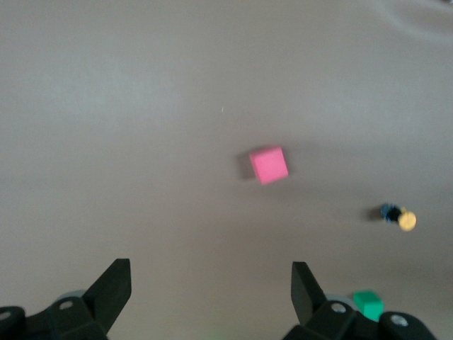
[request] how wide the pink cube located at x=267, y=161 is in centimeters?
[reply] approximately 6.7 cm
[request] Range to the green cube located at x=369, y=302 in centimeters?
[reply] approximately 66.9 cm
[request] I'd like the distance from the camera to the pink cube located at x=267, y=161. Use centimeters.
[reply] approximately 56.3 cm
